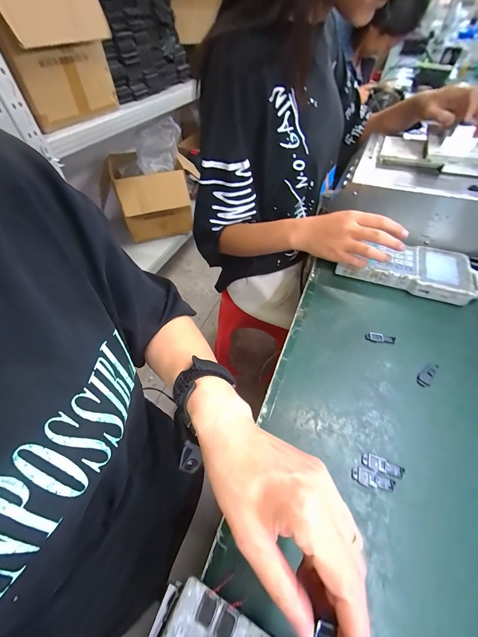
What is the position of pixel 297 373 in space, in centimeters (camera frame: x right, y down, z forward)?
(7.9, 7.4, 34.7)

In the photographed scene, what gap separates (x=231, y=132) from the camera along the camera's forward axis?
44.7 cm

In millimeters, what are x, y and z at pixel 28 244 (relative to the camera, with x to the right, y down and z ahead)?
(-142, -50, 174)

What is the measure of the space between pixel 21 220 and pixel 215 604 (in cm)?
31.0

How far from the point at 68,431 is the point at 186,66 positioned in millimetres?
1543

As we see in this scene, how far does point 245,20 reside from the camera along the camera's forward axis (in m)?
0.361

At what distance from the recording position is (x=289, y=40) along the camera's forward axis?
0.382m

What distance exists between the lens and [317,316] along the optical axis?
1.325 ft

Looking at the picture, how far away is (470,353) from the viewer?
355mm

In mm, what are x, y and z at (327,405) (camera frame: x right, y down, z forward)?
(109, 108, 318)

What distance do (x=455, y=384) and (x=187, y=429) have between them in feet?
1.097

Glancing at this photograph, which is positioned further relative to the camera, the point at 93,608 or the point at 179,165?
the point at 179,165

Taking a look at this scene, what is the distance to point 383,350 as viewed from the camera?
0.363m

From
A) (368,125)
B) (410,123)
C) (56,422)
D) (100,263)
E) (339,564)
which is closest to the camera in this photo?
(339,564)

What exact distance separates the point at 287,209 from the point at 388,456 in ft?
1.537

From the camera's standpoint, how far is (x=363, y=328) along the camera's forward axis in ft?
1.255

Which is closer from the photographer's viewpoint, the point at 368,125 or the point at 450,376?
the point at 450,376

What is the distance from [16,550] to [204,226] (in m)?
0.509

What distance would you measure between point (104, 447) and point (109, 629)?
0.834 ft

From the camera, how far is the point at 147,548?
33.2 cm

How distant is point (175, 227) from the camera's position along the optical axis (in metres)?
1.340

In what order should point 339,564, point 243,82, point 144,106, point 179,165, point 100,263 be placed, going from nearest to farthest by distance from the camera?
point 339,564 < point 100,263 < point 243,82 < point 144,106 < point 179,165

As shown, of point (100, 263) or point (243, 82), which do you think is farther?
point (243, 82)
